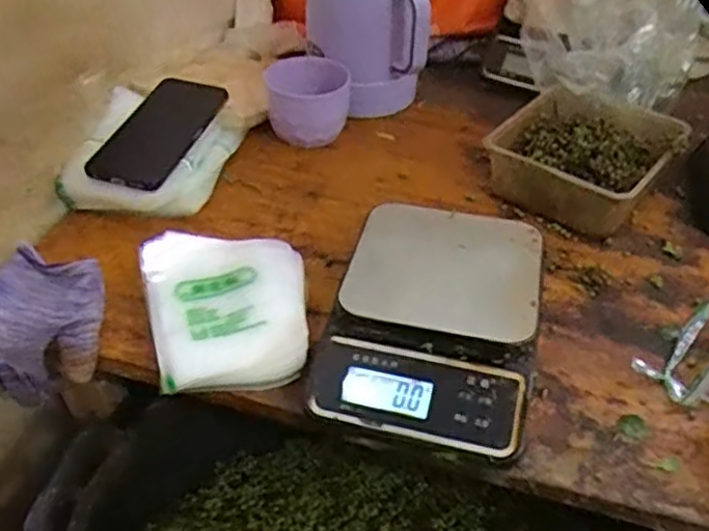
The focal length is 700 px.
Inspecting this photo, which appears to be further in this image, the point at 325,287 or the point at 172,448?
the point at 172,448

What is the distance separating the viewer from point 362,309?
1.699 ft

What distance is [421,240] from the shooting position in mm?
585

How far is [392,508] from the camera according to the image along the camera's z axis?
684mm

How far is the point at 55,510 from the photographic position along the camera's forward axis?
0.529 m

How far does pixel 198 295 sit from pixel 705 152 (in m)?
0.532

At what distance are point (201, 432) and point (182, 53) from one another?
47.7 centimetres

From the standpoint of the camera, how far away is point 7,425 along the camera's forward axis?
25.66 inches

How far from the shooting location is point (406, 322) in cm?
51.6

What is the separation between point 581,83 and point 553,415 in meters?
0.420

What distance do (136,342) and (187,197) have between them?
184mm

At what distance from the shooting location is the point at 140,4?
0.765 m

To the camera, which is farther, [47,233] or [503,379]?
[47,233]

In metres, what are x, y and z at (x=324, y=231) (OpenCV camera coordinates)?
(-0.030, -0.033, 0.683)

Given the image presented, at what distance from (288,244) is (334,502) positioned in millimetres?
261

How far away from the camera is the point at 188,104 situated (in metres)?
0.734

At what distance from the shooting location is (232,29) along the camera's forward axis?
3.299ft

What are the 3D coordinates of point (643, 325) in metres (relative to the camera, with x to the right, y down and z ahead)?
(0.239, 0.049, 0.583)

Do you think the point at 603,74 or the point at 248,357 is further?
the point at 603,74

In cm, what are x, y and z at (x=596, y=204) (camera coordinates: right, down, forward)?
(22.5, -5.6, 65.3)

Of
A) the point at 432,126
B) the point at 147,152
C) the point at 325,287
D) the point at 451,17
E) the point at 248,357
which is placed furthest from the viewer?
the point at 451,17

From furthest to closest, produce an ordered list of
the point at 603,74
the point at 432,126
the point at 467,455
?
the point at 432,126, the point at 603,74, the point at 467,455

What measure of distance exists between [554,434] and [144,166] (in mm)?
433
